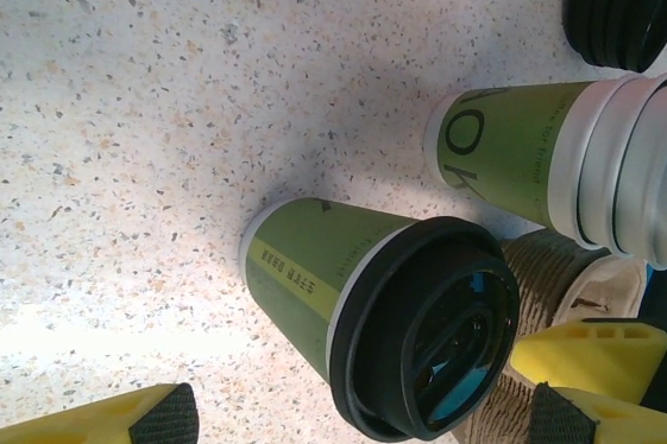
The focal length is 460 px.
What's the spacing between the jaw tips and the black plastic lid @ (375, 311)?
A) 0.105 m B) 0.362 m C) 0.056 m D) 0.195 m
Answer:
C) 0.056 m
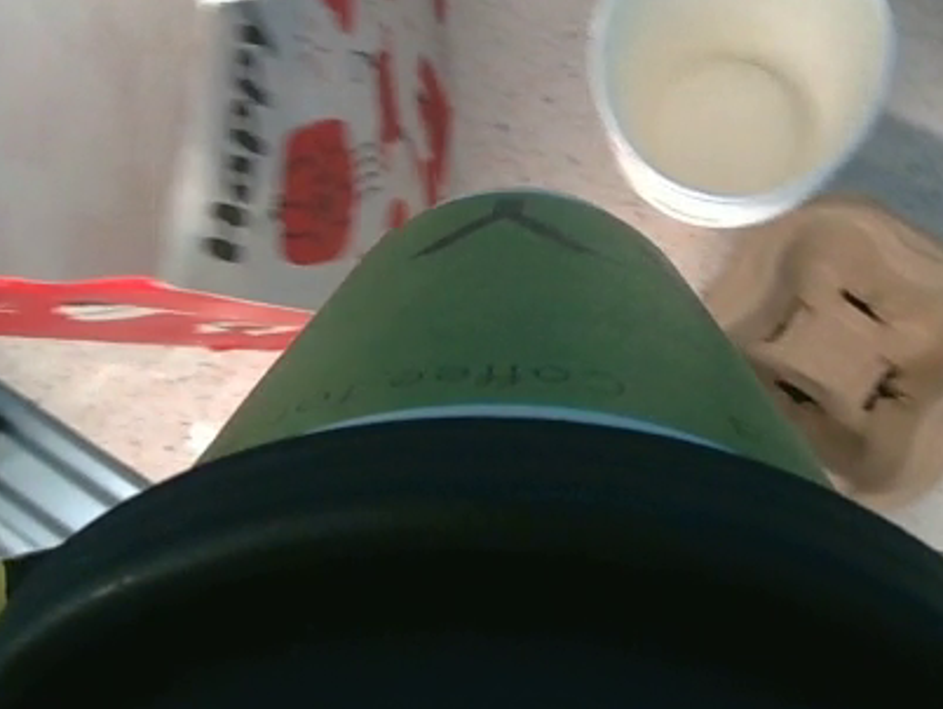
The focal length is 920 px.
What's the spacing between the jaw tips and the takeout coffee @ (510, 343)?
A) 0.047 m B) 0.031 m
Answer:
B) 0.031 m
